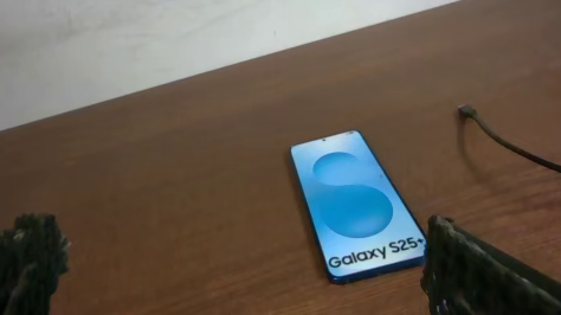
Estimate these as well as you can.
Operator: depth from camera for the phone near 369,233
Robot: 11.3 inches
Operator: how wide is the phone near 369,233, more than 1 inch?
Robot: Yes
